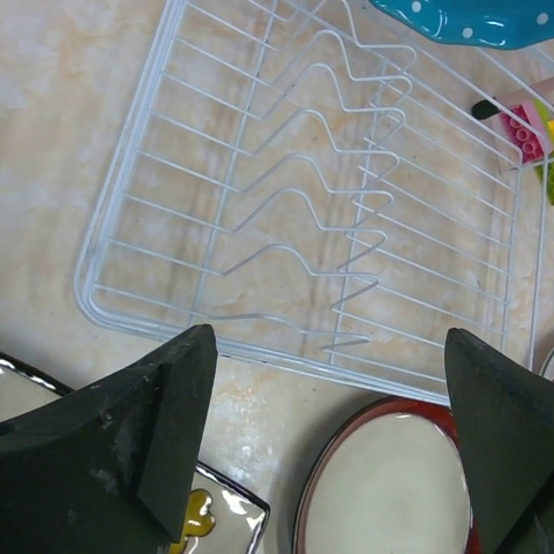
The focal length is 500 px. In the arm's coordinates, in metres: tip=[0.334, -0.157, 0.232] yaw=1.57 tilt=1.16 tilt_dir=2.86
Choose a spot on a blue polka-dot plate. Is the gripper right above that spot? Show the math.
Blue polka-dot plate: pixel (493, 23)
Going straight down, the gripper lands at: (151, 363)
Offset right in the picture ≈ 0.153 m
Offset up in the picture ≈ 0.208 m
Picture right, in the arm's axes = (cos(yaw), sin(yaw)) = (cos(1.57), sin(1.57)) = (0.001, 1.000)
Picture up, in the arm's axes = (-sin(yaw), cos(yaw)) = (-1.000, 0.001)
Move = offset right × picture right + offset up × picture up = 0.153 × (0.001, 1.000) + 0.208 × (-1.000, 0.001) = (-0.208, 0.153) m
New position = tip + move = (0.334, -0.157) + (-0.208, 0.153) = (0.126, -0.004) m
Length of the move = √((-0.208)² + 0.153²) = 0.258 m
Lined up (within 0.02 m)? 0.258 ≥ 0.02, so no
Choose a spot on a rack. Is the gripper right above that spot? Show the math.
Rack: pixel (316, 201)
Going straight down, the gripper lands at: (151, 363)
Offset right in the picture ≈ 0.123 m
Offset up in the picture ≈ 0.135 m
Picture right, in the arm's axes = (cos(yaw), sin(yaw)) = (cos(1.57), sin(1.57)) = (0.001, 1.000)
Picture up, in the arm's axes = (-sin(yaw), cos(yaw)) = (-1.000, 0.001)
Move = offset right × picture right + offset up × picture up = 0.123 × (0.001, 1.000) + 0.135 × (-1.000, 0.001) = (-0.135, 0.123) m
New position = tip + move = (0.334, -0.157) + (-0.135, 0.123) = (0.199, -0.034) m
Length of the move = √((-0.135)² + 0.123²) = 0.183 m
Lined up (within 0.02 m)? 0.183 ≥ 0.02, so no
